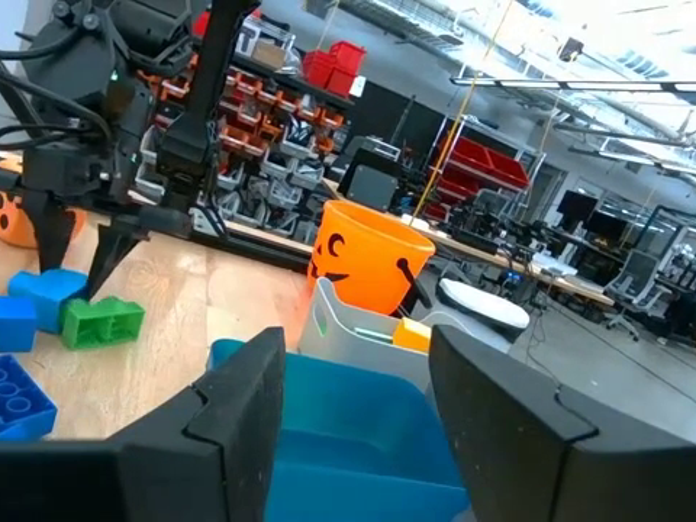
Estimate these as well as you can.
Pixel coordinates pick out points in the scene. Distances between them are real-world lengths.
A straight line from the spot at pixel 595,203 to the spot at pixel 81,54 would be 17.6 ft long.
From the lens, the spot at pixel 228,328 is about 1.6 ft away.
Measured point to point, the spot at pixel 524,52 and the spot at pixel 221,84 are 15.6 ft apart.
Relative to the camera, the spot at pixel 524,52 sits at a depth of 15.3 ft.
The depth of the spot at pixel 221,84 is 2.1 ft.
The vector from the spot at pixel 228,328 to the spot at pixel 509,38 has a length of 16.3 ft.
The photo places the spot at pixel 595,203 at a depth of 16.2 ft.
